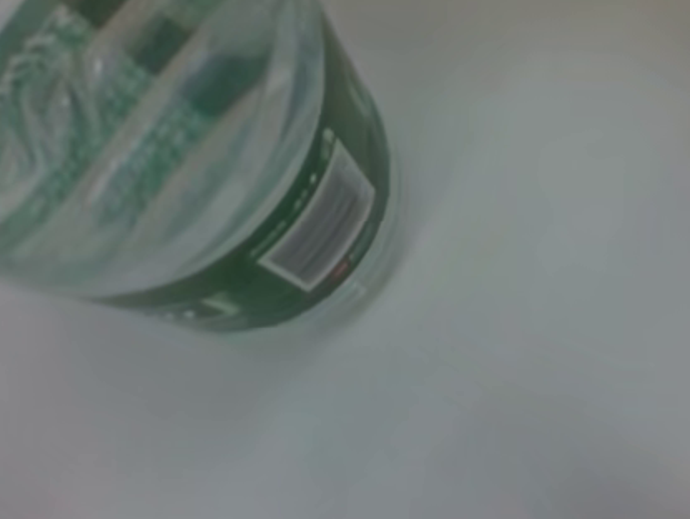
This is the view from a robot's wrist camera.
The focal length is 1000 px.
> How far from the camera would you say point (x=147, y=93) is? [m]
Close to 0.106 m.
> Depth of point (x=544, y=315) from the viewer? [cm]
That's 20.1 cm.
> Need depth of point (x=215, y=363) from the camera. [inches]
Roughly 8.4 in from the viewpoint.
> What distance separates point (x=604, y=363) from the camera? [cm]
Roughly 19.7 cm.
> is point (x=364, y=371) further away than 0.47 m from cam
No.
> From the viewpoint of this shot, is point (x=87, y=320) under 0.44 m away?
Yes.
